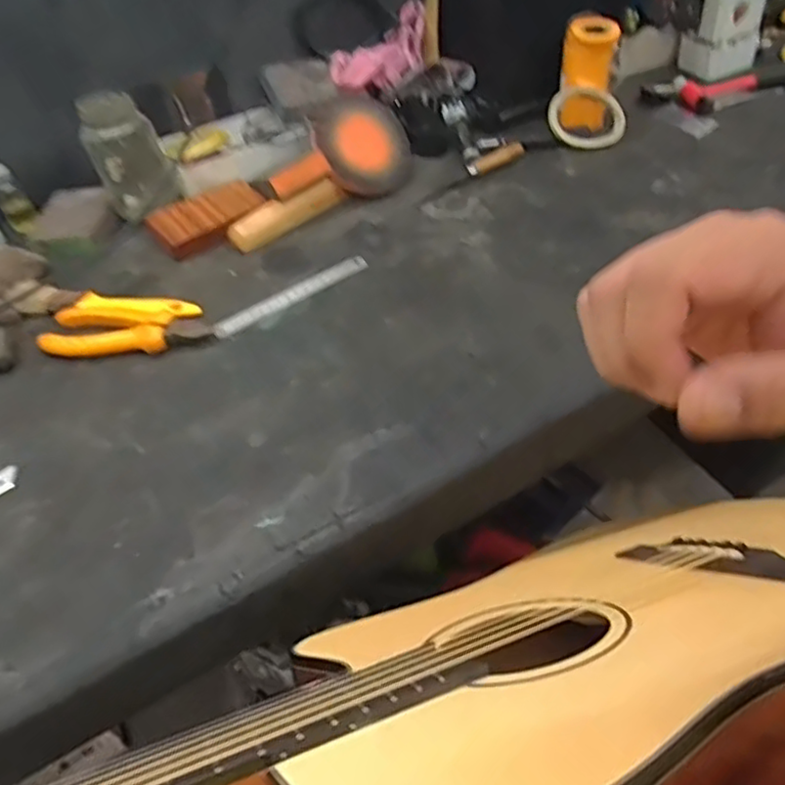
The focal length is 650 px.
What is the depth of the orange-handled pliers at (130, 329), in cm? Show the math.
Edge pixels: (53, 315), (203, 315)
True span parallel to the image plane ≈ 14.2 cm
Apparent span = 203 − 53 = 150 px
Depth = focal length × true span / apparent span = 650 × 14.2 / 150 = 61.5 cm
